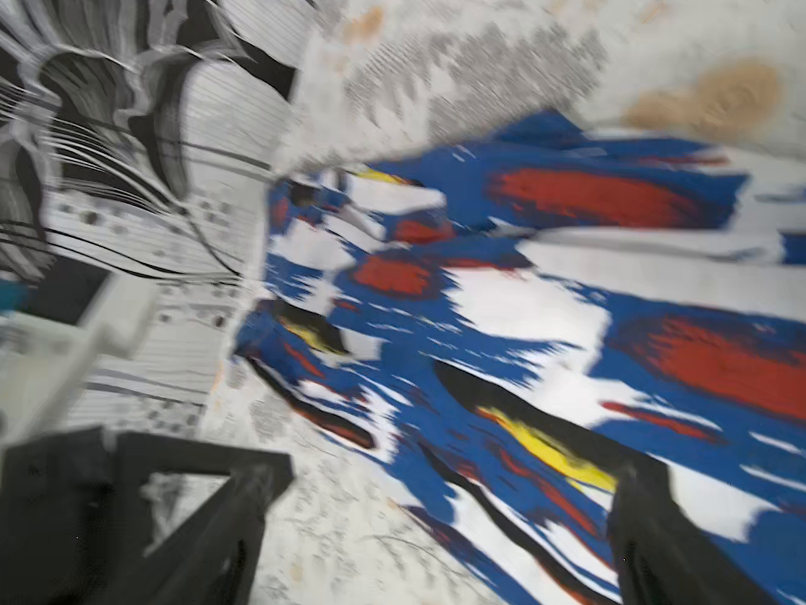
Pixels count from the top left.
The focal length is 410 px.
### which way to nudge the arm for the fabric at <550, 303>, left or right
Right.

### In the approach direction, what's the distance between the fingertips and the fabric at <550, 303>? A rough figure will do.
16 cm.

